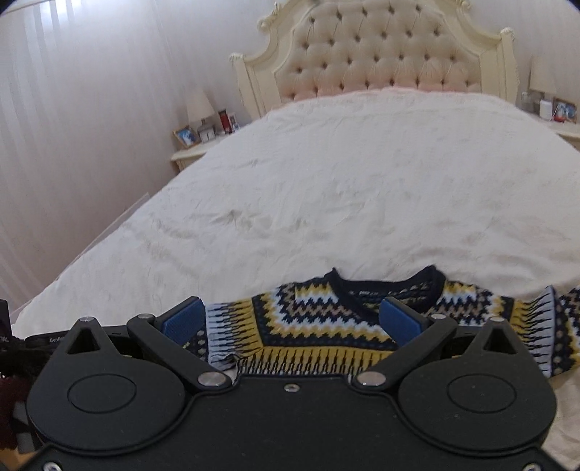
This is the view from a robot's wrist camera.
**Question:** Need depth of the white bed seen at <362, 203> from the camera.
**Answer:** Approx. 57.3 cm

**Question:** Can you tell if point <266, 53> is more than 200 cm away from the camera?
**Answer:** No

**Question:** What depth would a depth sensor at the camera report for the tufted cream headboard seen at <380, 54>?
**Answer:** Approx. 109.4 cm

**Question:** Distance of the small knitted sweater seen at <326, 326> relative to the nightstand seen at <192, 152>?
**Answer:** Approx. 156.4 cm

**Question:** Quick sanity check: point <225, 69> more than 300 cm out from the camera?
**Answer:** No

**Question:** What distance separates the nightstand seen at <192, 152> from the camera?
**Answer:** Approx. 158.4 cm

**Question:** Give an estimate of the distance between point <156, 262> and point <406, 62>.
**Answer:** Approx. 141.0 cm

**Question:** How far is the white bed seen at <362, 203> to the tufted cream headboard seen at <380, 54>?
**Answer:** Approx. 105.7 cm

